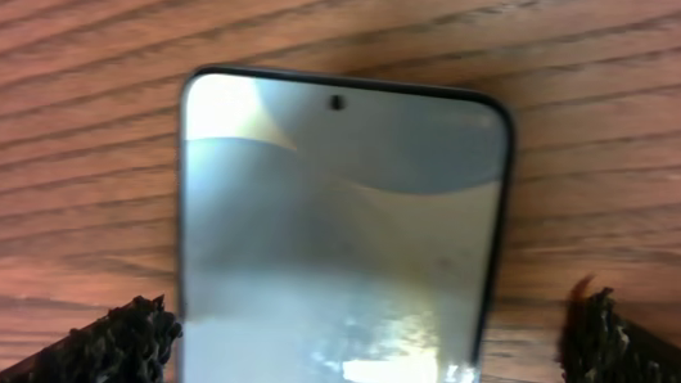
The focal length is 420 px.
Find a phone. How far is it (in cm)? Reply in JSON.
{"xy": [346, 171], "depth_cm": 9.3}
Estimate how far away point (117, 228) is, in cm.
11.5
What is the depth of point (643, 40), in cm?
8.6
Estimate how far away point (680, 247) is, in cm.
9.2
